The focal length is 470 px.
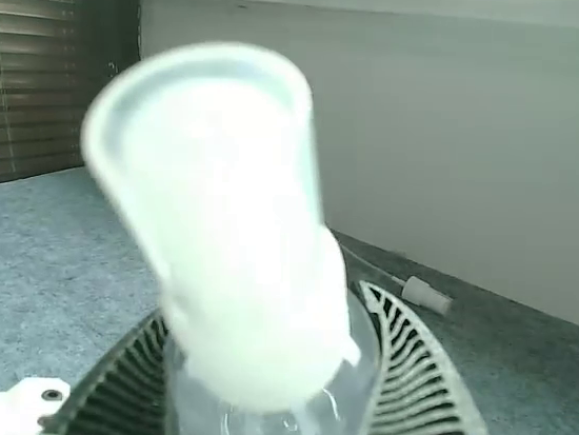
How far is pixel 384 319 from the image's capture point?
0.11 m

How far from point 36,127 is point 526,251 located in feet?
2.02

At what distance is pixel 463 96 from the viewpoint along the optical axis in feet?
1.43

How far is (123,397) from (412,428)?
51 millimetres

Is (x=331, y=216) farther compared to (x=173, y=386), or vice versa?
(x=331, y=216)

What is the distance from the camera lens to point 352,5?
472 mm

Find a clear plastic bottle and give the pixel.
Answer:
(241, 400)

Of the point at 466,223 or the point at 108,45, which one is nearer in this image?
the point at 466,223

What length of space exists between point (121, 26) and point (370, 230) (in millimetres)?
467

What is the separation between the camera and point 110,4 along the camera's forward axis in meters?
0.67

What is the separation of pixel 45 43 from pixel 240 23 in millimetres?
262

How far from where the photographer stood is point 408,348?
0.324ft

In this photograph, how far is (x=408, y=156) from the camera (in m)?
0.49

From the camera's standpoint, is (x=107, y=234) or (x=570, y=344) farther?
(x=107, y=234)

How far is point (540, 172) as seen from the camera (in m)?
0.41

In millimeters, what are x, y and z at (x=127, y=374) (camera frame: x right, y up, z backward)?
(-30, -29, -88)

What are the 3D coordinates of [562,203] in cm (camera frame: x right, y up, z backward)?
(23.1, 1.2, -40.6)

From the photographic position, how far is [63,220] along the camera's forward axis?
1.498 ft
